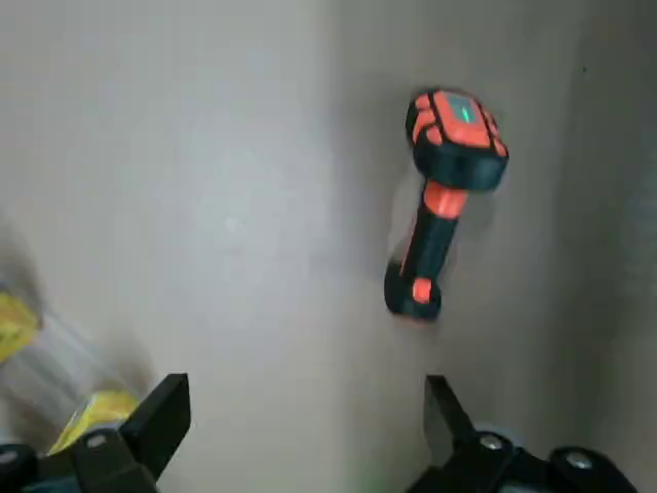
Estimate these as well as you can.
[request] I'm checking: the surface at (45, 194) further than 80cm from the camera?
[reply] No
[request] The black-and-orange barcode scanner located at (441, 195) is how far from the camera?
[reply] ~30.6cm
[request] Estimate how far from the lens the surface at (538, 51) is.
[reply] ~33.9cm
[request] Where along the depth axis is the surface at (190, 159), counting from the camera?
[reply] ~37.5cm
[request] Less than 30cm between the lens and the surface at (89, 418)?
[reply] No
